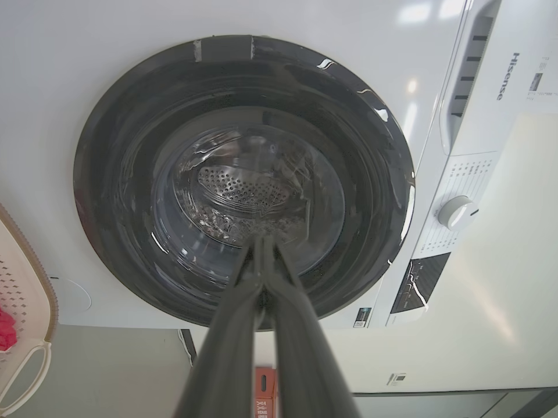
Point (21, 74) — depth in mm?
309 millimetres
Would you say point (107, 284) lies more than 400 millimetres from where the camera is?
yep
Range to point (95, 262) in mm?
481 millimetres
